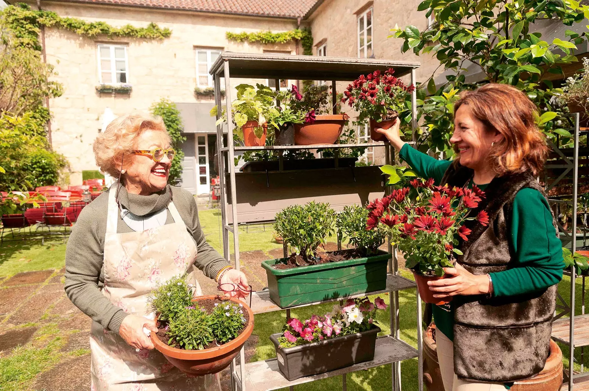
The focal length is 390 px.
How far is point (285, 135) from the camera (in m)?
2.281
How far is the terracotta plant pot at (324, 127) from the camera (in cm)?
230.5
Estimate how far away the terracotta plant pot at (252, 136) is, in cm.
219.3
